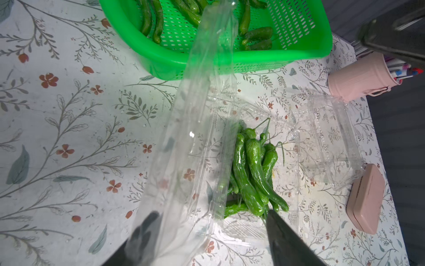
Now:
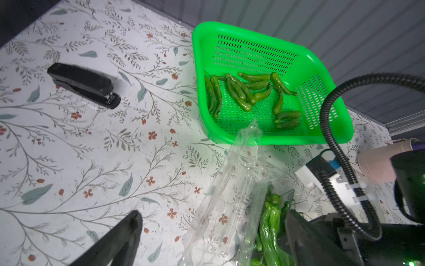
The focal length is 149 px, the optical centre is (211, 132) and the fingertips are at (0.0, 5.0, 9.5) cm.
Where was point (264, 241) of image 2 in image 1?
[240, 179]
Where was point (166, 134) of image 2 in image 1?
[77, 75]
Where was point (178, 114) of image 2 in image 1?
[93, 42]
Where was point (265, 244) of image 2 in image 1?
[242, 181]
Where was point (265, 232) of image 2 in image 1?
[240, 168]
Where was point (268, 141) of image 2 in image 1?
[239, 57]
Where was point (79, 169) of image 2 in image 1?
out of view
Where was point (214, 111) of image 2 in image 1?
[152, 32]
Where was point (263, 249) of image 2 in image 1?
[240, 188]
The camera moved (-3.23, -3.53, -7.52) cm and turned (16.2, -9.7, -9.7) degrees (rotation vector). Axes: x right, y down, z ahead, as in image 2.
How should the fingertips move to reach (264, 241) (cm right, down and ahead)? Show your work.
In image 1: (240, 179)
Lens distortion: small, but non-square pixels can throw off triangulation
Estimated depth ≈ 25.0 cm
Right of the camera ≈ 8.9 cm
Down from the camera ≈ 17.2 cm
Offset = (right, down, depth) − fingertips = (8.9, 17.2, 25.0) − (0.0, 5.0, 9.5) = (8.9, 12.2, 15.5) cm
Would the fingertips close on that exact spot? no
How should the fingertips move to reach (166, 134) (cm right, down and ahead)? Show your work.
In image 1: (77, 75)
Lens distortion: small
Corrected for the turn = (77, 75) rotated by (-16.2, 9.7, 9.7) degrees = (130, 108)
Disparity in x = 130 − 166 = -36 px
Pixels from centre = 130 − 211 = -81 px
Depth = (focal length × move right − pixels from centre × move ahead) / disparity = (149 × (-3.23) − (-81) × (-7.52)) / (-36) = (-481.27 − 609.12) / (-36) = -1090.39 / (-36) = 30.3 cm
Right of the camera = (x − centre x) × depth / focal length = (166 − 211) × 30.3 / 149 = -9.2 cm
Down from the camera = (y − centre y) × depth / focal length = (134 − 132) × 30.3 / 149 = 0.4 cm
Offset = (right, down, depth) − fingertips = (-9.2, 0.4, 30.3) − (0.0, 5.0, 9.5) = (-9.2, -4.6, 20.8) cm
Would the fingertips close on that exact spot? no
